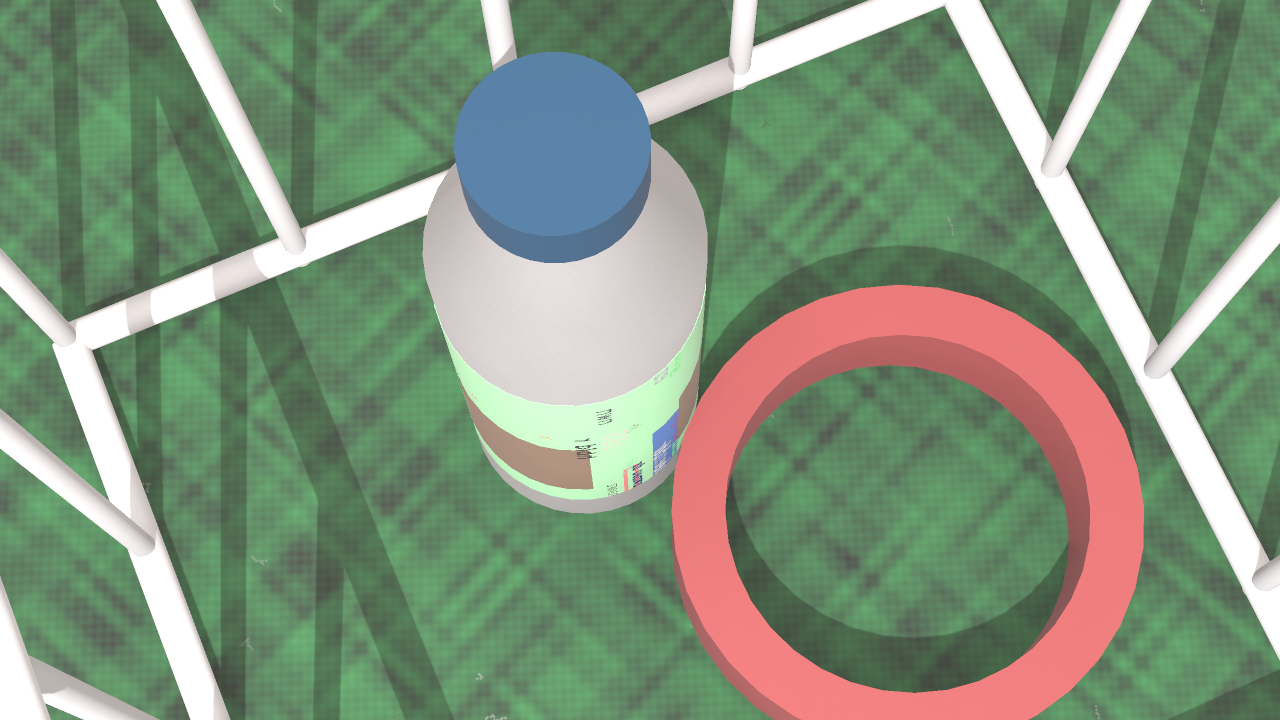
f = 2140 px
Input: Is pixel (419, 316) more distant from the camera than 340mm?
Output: yes
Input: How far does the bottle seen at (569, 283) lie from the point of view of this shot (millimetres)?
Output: roughly 344mm
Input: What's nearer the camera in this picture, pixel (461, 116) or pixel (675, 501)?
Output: pixel (461, 116)
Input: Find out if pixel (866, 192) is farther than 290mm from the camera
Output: yes
